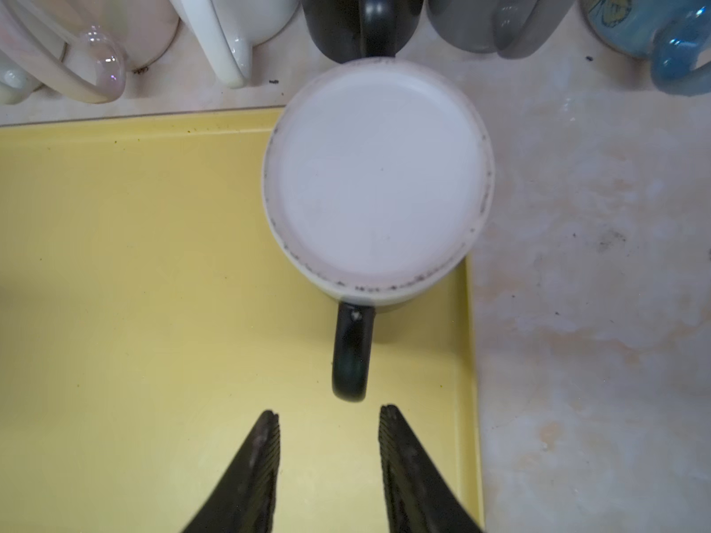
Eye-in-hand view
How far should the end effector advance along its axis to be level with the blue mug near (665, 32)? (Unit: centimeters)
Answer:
12cm
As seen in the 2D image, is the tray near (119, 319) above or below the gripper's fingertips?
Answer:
above
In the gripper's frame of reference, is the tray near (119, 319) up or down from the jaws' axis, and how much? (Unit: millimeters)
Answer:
down by 40mm
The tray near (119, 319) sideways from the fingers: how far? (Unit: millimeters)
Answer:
left by 138mm
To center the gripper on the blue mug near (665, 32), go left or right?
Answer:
right
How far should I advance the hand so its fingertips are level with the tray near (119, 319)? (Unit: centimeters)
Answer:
10cm
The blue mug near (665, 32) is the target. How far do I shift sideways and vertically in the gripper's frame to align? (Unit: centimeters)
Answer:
right by 18cm and up by 11cm
